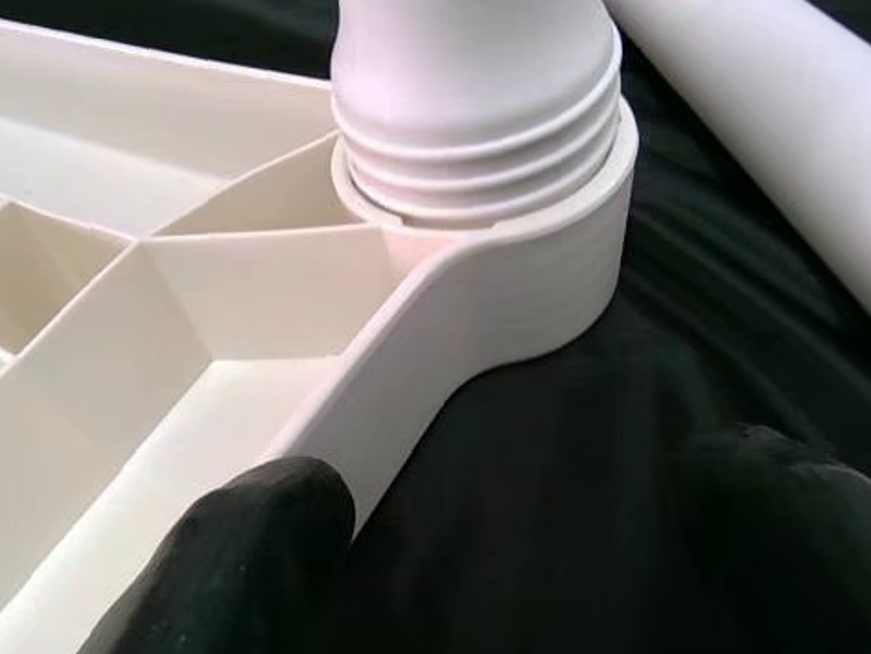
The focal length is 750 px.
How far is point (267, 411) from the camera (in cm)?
15.9
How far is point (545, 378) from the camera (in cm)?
16.0
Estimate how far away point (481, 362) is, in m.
0.15
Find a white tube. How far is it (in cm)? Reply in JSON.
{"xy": [474, 85], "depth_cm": 11.8}
